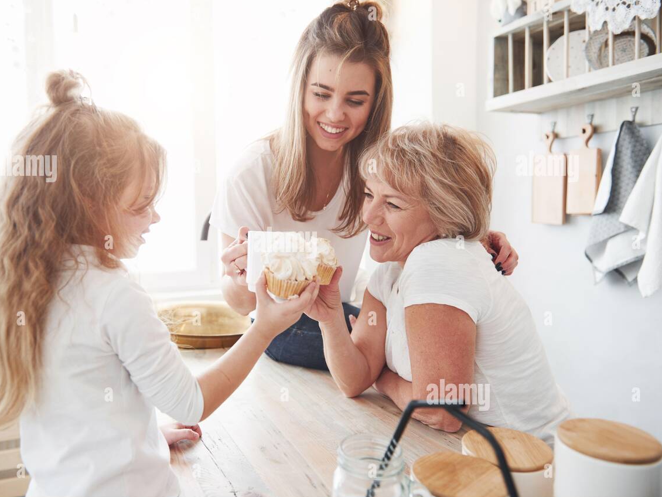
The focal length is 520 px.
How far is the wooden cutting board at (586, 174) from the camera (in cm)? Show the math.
Opposite edges: (587, 121), (584, 215)
Real size: about 37.3 cm
Apparent size = sqrt((587 - 584)^2 + (215 - 121)^2) = 94 px
Distance = focal length * real size / apparent size = 520 * 37.3 / 94 = 206.3 cm
